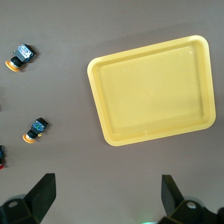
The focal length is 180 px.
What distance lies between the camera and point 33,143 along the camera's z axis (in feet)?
1.992

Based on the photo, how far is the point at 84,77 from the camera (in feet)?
1.767

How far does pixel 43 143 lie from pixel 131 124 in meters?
0.294

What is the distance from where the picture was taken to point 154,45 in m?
0.479

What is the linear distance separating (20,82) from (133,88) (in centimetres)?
34.3

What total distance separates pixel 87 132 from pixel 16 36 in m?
0.346

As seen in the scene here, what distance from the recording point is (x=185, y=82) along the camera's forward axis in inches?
20.27

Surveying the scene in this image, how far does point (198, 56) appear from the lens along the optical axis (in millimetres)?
489

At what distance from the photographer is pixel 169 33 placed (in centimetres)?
48.7

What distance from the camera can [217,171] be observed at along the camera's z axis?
573 millimetres

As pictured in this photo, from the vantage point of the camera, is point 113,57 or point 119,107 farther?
point 119,107

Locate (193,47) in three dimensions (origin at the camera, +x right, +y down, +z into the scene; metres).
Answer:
(0.227, -0.180, 0.489)

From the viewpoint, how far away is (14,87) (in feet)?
1.857

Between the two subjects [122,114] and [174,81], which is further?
[122,114]

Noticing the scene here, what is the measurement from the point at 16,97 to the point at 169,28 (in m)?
0.495

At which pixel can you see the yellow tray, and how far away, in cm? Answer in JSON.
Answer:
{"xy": [153, 88], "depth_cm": 52.7}

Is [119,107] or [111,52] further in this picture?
[119,107]

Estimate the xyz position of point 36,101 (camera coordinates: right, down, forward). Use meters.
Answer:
(-0.232, -0.033, 0.570)
